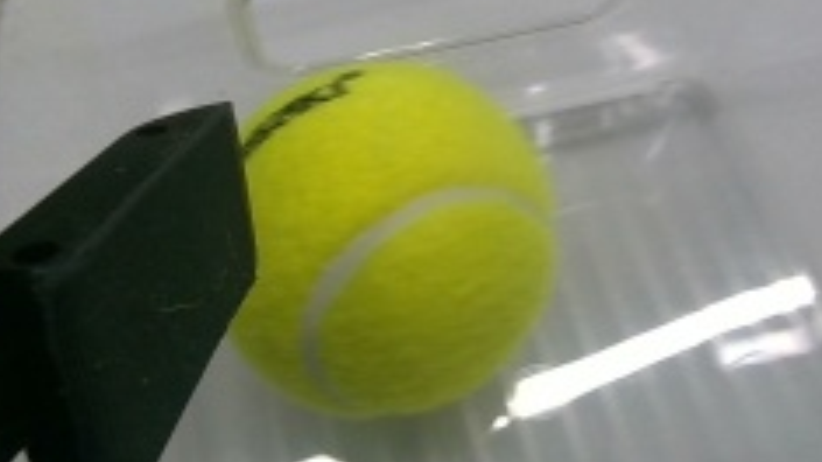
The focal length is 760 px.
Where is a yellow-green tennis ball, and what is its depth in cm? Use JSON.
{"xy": [400, 190], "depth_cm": 12.7}
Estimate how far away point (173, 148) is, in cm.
8.2
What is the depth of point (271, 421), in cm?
16.3
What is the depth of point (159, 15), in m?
0.200
